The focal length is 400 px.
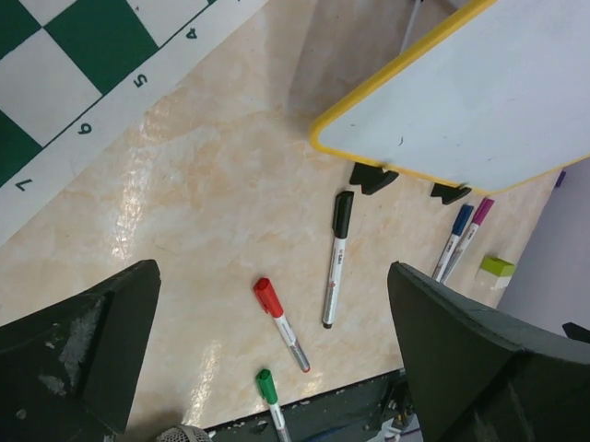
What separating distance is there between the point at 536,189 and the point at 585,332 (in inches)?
10.41

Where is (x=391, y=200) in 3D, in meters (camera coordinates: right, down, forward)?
(0.094, -0.020, 0.401)

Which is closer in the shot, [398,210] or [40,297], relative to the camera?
[40,297]

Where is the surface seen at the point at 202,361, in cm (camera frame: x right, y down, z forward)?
(-7.2, 10.9, 30.3)

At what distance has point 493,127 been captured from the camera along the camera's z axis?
0.313 meters

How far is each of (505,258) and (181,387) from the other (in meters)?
0.637

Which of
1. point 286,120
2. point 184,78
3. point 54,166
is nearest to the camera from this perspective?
point 54,166

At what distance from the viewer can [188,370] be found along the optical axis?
0.296m

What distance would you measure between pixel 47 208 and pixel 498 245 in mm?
672

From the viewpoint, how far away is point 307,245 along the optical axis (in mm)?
337

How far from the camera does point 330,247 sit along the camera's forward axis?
1.182ft

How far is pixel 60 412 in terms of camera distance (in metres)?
0.078

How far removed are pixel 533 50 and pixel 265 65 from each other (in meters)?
0.149

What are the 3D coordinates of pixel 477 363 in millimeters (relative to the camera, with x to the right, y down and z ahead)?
(37, 29, 83)

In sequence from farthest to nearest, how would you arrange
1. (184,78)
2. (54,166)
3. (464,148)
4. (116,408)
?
(464,148)
(184,78)
(54,166)
(116,408)

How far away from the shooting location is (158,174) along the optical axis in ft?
0.730

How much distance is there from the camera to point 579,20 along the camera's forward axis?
20.4cm

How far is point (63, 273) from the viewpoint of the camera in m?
0.206

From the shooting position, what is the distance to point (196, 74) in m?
0.217

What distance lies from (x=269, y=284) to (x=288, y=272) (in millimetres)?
29

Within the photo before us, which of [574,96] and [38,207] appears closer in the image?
[38,207]

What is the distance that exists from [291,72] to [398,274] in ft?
0.575

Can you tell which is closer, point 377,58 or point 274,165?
point 274,165
